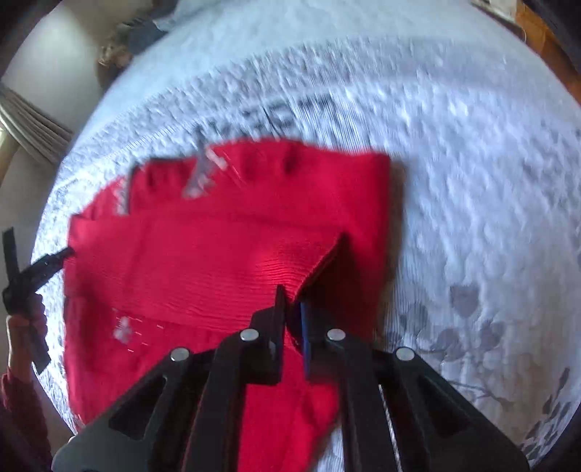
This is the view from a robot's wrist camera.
farther from camera: the surface at (435, 259) or the surface at (230, 128)? Reply in plain English.
In this photo, of the surface at (435, 259) and the surface at (230, 128), the more distant one is the surface at (230, 128).
depth from camera for the surface at (421, 235)
Measure in cm. Reply in plain English.
The surface at (421, 235) appears at a camera distance of 13.6 centimeters.
Can you see the sweater? Reply YES or NO.
YES
